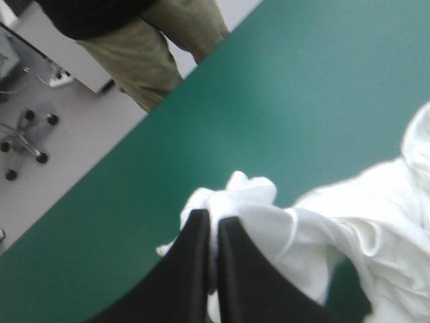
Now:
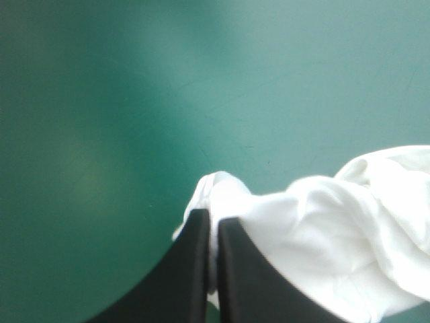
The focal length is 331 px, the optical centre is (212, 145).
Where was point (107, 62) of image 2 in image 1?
hidden
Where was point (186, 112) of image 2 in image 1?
hidden
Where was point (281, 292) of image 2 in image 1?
on the gripper
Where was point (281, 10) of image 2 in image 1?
[320, 162]
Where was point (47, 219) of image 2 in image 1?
out of view
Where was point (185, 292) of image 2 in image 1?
on the gripper
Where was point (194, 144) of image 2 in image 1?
hidden
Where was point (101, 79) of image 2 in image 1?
hidden
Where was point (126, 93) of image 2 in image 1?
hidden
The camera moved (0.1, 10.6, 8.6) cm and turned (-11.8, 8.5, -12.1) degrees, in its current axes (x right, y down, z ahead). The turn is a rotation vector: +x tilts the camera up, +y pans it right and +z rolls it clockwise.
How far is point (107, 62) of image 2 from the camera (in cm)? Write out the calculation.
Same point in image 1: hidden, so can't triangulate
Depth by eye ≈ 41.2 cm
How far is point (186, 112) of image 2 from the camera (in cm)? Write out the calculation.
Same point in image 1: hidden, so can't triangulate
Depth by eye ≈ 36.3 cm
